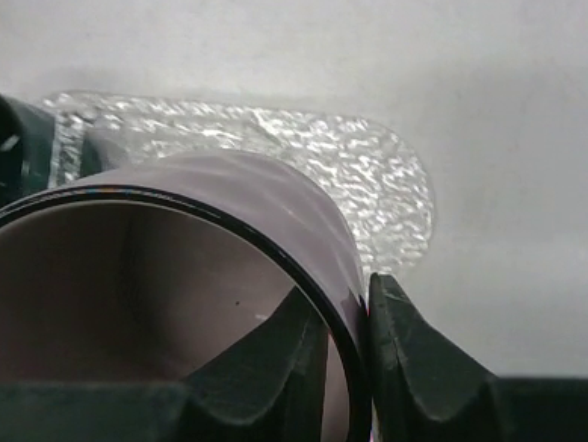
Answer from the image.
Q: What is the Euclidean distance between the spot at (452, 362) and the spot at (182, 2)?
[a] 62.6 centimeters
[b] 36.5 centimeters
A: b
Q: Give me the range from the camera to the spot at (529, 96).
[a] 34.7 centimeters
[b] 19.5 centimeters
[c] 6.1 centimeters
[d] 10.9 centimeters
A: a
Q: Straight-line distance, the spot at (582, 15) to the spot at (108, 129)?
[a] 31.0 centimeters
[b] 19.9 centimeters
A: a
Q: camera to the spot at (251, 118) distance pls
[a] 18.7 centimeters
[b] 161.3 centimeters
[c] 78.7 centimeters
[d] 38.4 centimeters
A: d
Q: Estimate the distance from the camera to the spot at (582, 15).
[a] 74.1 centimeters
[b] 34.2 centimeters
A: b
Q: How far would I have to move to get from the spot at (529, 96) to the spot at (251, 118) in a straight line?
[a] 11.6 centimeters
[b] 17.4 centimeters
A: b
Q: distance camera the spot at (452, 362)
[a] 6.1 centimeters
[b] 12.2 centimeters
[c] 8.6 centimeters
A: c
